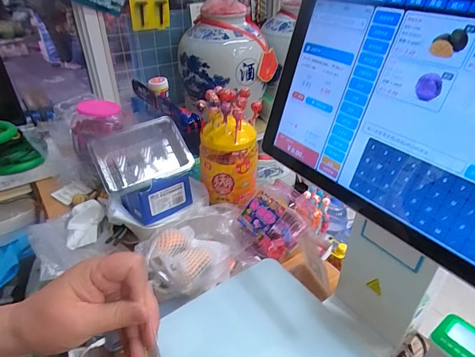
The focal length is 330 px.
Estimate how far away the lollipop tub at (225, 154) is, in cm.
79.3
